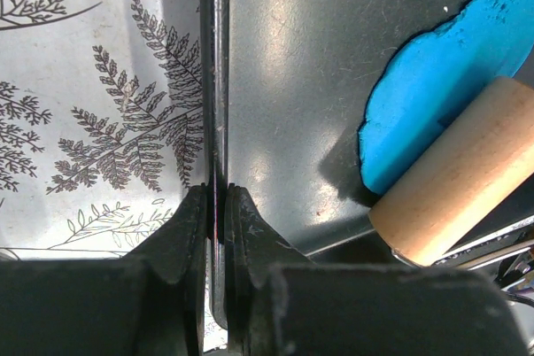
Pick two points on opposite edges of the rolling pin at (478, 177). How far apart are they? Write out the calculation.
Real size: about 4.1 cm
Edges: (441, 135), (500, 201)
Size in pixels = sqrt((500 - 441)^2 + (201 - 135)^2) = 89 px
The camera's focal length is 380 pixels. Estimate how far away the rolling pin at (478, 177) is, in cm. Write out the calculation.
Distance from the camera = focal length * real size / size in pixels = 380 * 4.1 / 89 = 17.5 cm
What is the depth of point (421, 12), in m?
0.15
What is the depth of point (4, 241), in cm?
13.4
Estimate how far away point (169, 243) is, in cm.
8.7
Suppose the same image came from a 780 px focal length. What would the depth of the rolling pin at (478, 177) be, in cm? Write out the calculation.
Distance from the camera = focal length * real size / size in pixels = 780 * 4.1 / 89 = 35.9 cm
